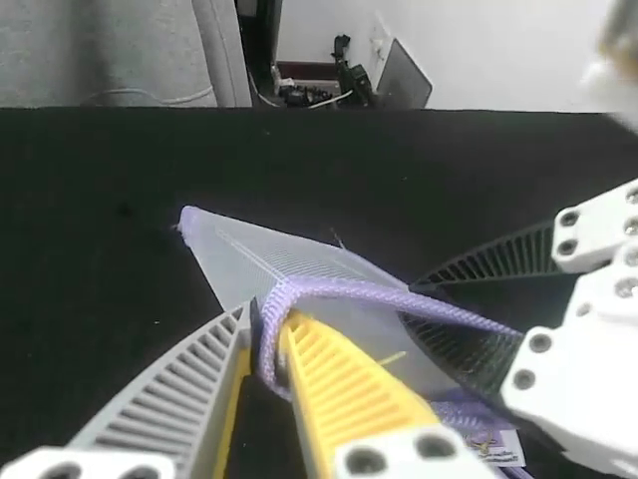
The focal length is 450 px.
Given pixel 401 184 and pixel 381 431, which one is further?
pixel 401 184

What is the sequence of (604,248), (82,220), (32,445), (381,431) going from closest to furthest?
(381,431) → (604,248) → (32,445) → (82,220)

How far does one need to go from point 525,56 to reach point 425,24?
365mm

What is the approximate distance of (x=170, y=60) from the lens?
1.888 ft

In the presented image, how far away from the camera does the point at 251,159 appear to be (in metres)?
0.390

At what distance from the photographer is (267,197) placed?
1.204ft

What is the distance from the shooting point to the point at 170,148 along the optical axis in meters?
0.383

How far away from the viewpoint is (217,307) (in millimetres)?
297

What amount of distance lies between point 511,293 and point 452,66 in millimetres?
1035

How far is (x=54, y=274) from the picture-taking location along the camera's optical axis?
0.294 m

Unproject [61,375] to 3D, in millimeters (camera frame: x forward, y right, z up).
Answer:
(253, -137, -80)

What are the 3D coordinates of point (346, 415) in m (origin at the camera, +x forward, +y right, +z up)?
(0.084, 0.007, -0.034)

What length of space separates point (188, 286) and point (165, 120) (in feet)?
0.571

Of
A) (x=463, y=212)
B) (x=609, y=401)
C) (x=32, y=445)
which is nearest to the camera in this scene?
(x=609, y=401)

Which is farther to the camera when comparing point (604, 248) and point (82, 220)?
point (82, 220)

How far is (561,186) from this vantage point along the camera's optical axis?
0.435m

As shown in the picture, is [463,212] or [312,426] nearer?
[312,426]

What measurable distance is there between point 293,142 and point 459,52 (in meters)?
0.788

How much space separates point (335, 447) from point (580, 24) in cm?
87.2

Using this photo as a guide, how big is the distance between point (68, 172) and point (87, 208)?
0.041 m

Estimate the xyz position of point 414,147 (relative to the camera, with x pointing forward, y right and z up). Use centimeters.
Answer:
(43.5, 10.3, 8.2)

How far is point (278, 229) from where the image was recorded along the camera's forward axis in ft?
1.143

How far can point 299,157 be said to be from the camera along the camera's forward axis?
402 mm
